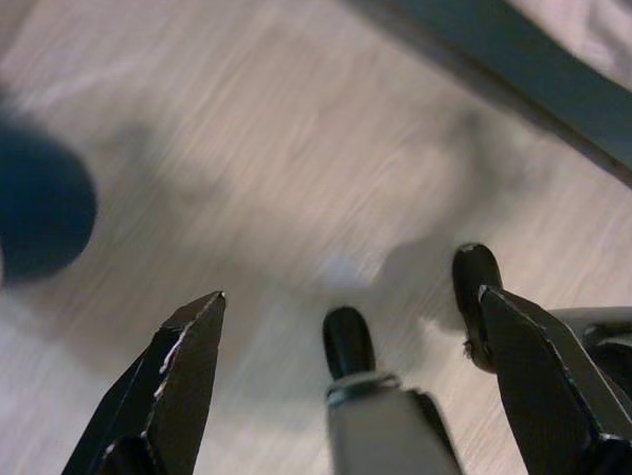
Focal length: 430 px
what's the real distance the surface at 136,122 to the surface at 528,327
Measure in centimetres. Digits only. 67.0
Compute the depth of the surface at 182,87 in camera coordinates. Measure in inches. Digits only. 25.7
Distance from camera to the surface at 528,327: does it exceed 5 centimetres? yes
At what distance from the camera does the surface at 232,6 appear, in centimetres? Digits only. 66.0
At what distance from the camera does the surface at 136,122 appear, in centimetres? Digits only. 64.7
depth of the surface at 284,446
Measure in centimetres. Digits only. 63.3
